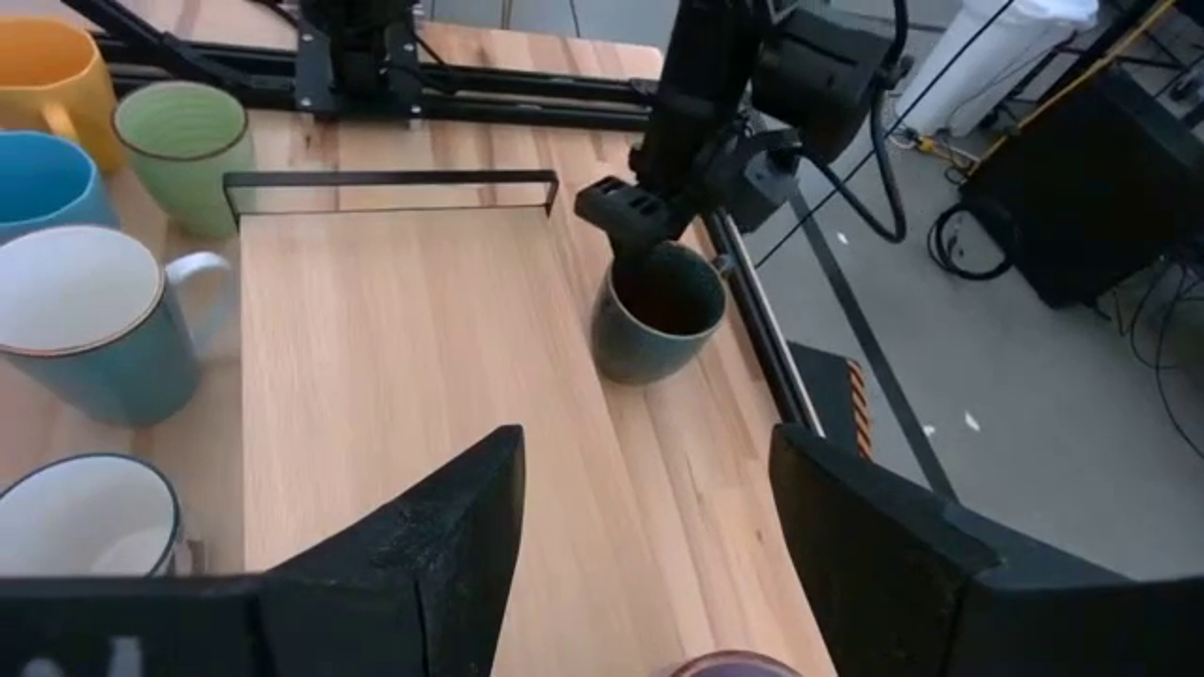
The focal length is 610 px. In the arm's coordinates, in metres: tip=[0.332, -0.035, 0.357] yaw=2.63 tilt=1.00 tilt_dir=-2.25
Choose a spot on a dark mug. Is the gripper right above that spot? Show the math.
Dark mug: at (663, 298)
Going straight down, the gripper lands at: (503, 651)
Gap right in the image ≈ 0.121 m
Gap up in the image ≈ 0.294 m
Image right, in the arm's axes = (cos(yaw), sin(yaw)) = (cos(2.63), sin(2.63)) = (-0.872, 0.490)
Image up, in the arm's axes = (-sin(yaw), cos(yaw)) = (-0.490, -0.872)
Move = gap right × image right + gap up × image up = 0.121 × (-0.872, 0.490) + 0.294 × (-0.490, -0.872) = (-0.250, -0.197) m
New position = tip + move = (0.332, -0.035) + (-0.250, -0.197) = (0.082, -0.232) m
Length of the move = √((-0.250)² + (-0.197)²) = 0.318 m
Lined up (within 0.02 m)? 0.318 ≥ 0.02, so no
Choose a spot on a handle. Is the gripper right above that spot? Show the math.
Handle: at (202, 262)
Going straight down, the gripper lands at: (503, 651)
Gap right in the image ≈ -0.215 m
Gap up in the image ≈ 0.227 m
Image right, in the arm's axes = (cos(yaw), sin(yaw)) = (cos(2.63), sin(2.63)) = (-0.872, 0.490)
Image up, in the arm's axes = (-sin(yaw), cos(yaw)) = (-0.490, -0.872)
Move = gap right × image right + gap up × image up = -0.215 × (-0.872, 0.490) + 0.227 × (-0.490, -0.872) = (0.076, -0.303) m
New position = tip + move = (0.332, -0.035) + (0.076, -0.303) = (0.408, -0.338) m
Length of the move = √(0.076² + (-0.303)²) = 0.312 m
Lined up (within 0.02 m)? 0.312 ≥ 0.02, so no
